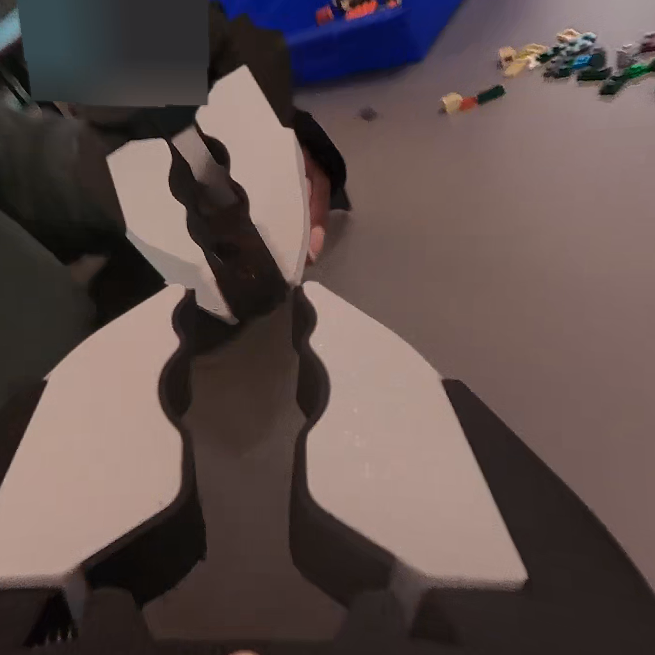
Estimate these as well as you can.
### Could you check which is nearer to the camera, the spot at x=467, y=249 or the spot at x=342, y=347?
the spot at x=342, y=347

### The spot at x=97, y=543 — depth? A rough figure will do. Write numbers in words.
six centimetres

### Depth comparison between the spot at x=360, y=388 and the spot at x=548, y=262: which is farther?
the spot at x=548, y=262

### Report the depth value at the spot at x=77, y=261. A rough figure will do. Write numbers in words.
forty-six centimetres

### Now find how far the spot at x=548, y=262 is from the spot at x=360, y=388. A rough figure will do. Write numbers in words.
twenty centimetres

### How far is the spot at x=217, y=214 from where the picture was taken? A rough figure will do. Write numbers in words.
twenty-four centimetres

